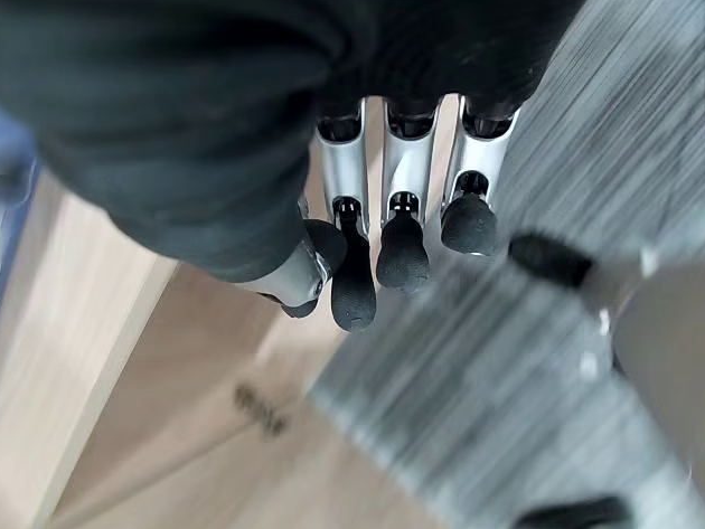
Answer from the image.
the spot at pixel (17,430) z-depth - 25.4 centimetres.
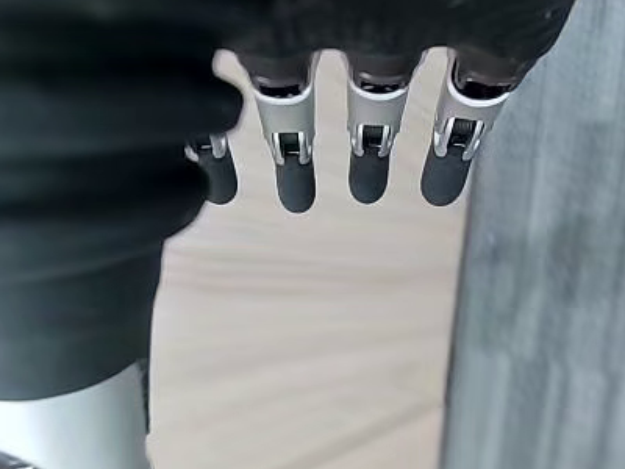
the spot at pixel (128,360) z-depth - 6.3 centimetres.
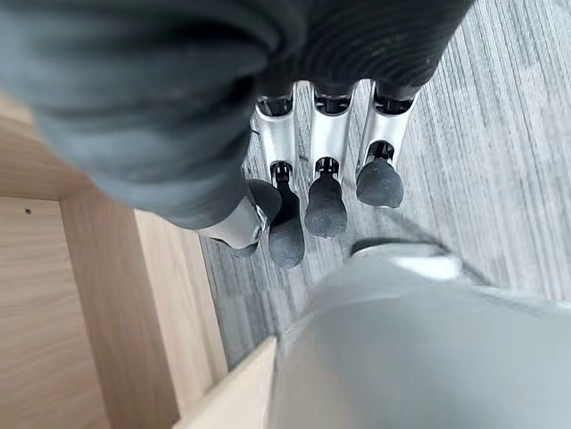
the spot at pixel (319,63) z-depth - 6.6 centimetres.
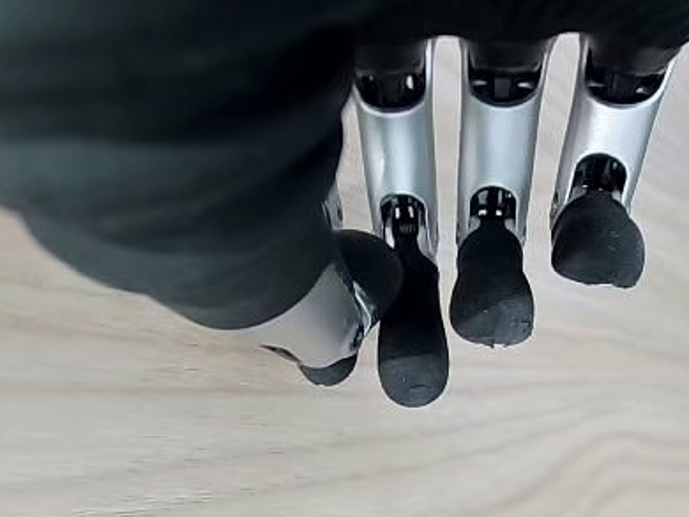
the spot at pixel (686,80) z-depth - 42.7 centimetres.
